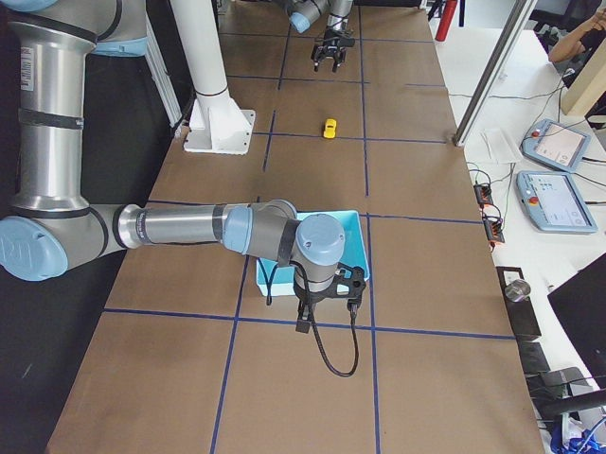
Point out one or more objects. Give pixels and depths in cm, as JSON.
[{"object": "yellow beetle toy car", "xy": [330, 124], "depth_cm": 146.4}, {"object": "aluminium frame post", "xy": [520, 14], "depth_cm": 101.7}, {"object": "silver metal cylinder weight", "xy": [517, 290], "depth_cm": 108.6}, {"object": "blue tape strip lengthwise", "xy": [363, 80], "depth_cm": 170.8}, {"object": "white paper sheet", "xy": [501, 149], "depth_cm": 156.3}, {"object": "white pedestal column base", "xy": [217, 122], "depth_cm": 137.1}]
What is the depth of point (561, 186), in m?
1.423
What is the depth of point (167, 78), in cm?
129.1
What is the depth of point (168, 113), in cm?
140.6
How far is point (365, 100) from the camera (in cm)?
162.2
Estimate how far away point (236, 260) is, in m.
1.132
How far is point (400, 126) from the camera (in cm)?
151.2
